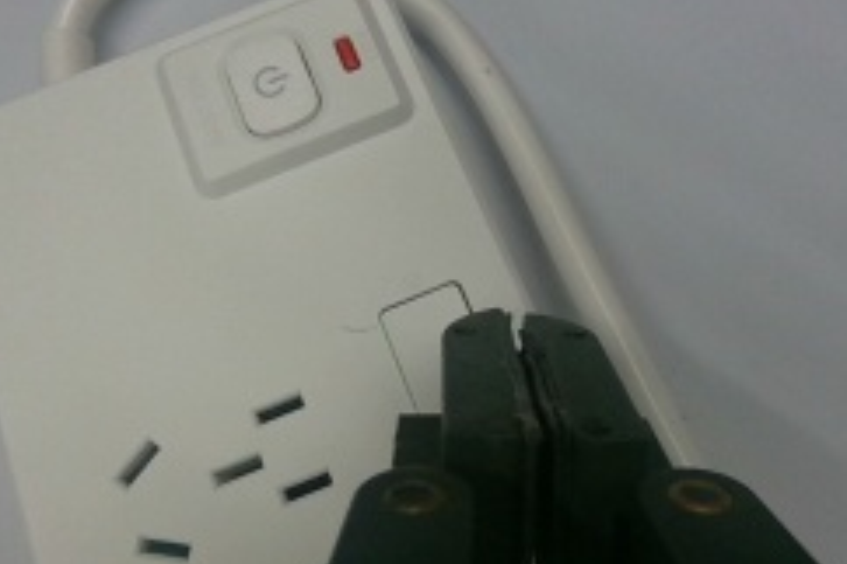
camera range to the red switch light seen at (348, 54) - 13 centimetres
